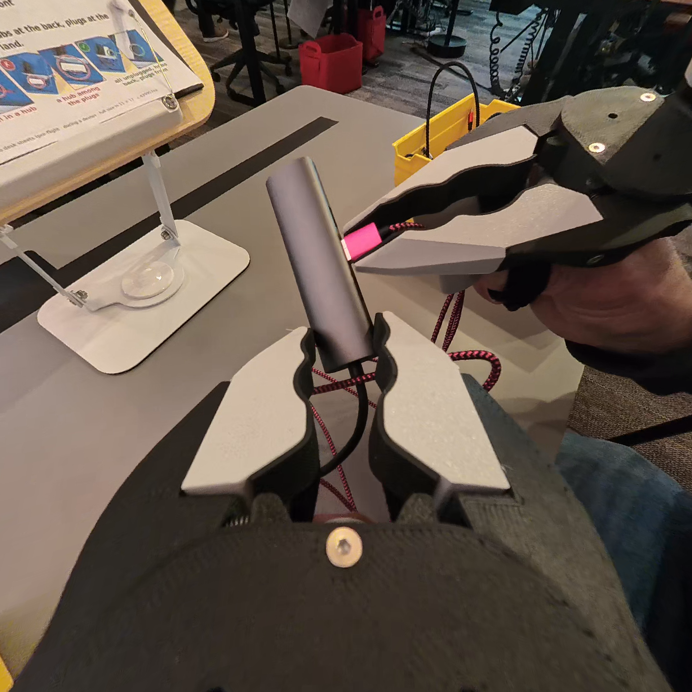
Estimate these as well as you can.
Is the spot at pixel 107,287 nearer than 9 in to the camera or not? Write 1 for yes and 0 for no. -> 0
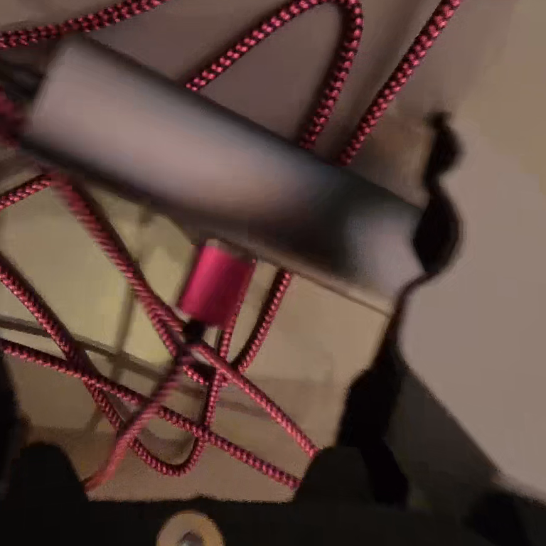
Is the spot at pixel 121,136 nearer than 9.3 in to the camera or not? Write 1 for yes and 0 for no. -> 1
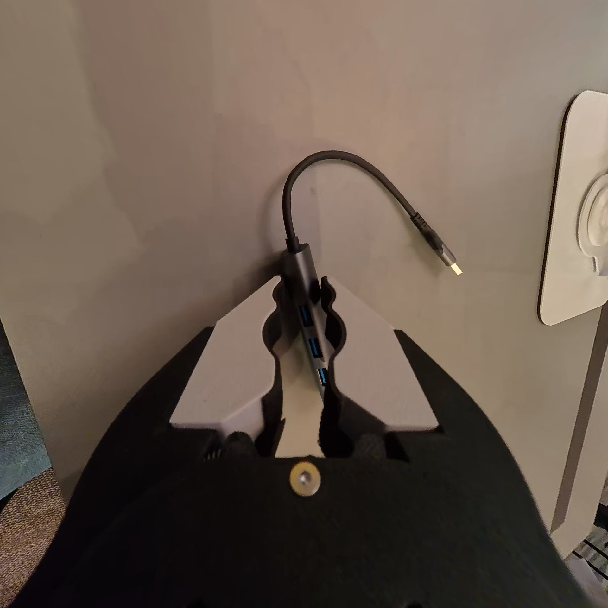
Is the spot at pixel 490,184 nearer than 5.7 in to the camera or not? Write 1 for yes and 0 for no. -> 0
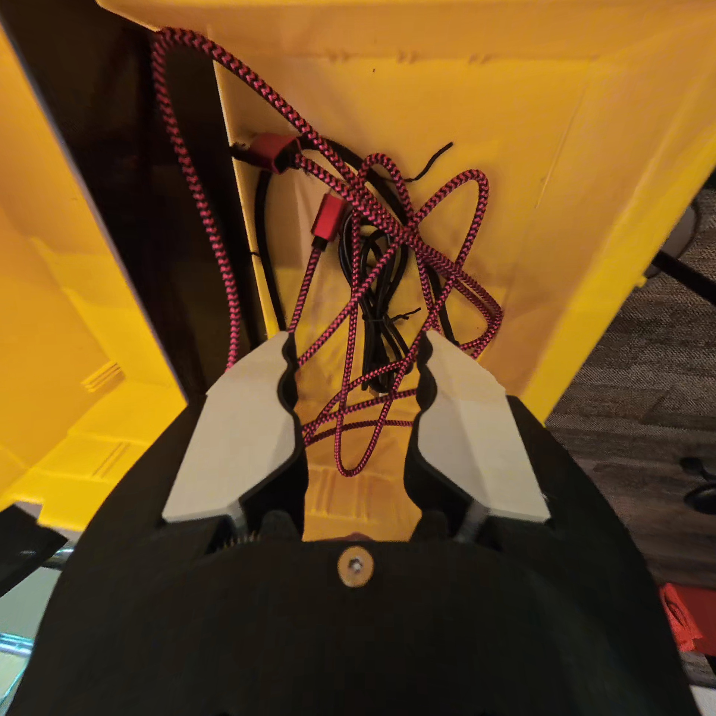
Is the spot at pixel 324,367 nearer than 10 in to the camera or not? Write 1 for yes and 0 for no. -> 1
